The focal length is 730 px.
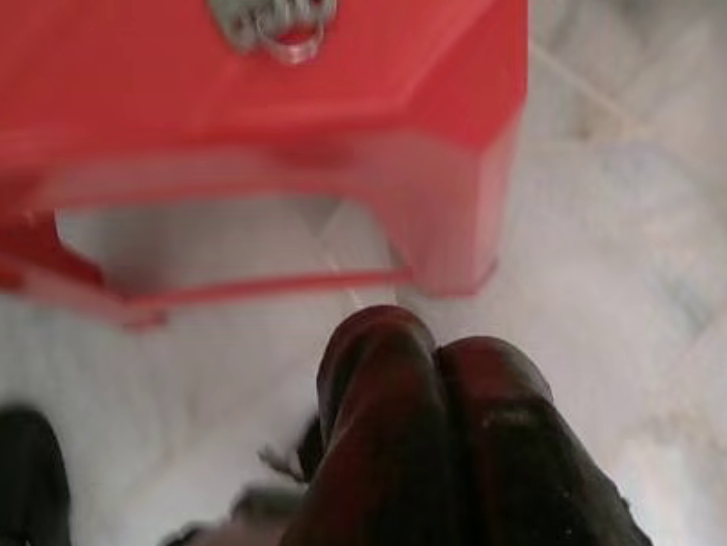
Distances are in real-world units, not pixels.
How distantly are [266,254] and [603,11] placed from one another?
355 millimetres

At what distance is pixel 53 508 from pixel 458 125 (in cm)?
54.4

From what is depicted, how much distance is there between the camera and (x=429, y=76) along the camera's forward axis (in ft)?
0.655

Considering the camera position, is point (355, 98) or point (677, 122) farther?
point (677, 122)

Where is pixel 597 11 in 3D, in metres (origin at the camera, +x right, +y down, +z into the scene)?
(0.201, -0.224, 0.630)

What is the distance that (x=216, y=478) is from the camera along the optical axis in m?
0.631

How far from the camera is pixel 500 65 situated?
0.673 ft

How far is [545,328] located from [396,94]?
45.6 centimetres

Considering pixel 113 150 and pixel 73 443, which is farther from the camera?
pixel 73 443

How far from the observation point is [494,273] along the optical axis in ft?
2.051

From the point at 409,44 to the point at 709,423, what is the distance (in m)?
0.533

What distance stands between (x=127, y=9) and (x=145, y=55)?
0.013 meters

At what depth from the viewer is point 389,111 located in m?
0.199

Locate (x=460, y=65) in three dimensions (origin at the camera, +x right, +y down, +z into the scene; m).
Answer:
(0.026, -0.056, 0.201)

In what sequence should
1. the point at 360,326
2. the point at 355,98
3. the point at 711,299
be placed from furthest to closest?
1. the point at 711,299
2. the point at 355,98
3. the point at 360,326

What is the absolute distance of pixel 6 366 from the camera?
64.6 centimetres

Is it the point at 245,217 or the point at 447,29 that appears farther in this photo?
the point at 245,217

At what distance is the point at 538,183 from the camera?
0.627 meters

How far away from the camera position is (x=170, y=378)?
0.637 metres

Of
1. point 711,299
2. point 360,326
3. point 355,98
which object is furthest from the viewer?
point 711,299

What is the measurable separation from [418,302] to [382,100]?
43.5cm

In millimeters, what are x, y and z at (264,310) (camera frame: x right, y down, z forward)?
(-83, 32, 634)

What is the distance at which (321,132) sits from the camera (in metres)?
0.201
